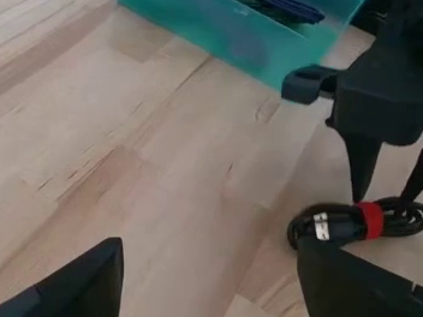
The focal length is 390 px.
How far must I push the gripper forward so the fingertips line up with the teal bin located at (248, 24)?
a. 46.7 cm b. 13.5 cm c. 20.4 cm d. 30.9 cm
d. 30.9 cm
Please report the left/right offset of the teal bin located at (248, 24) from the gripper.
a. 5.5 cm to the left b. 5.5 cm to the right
b. 5.5 cm to the right
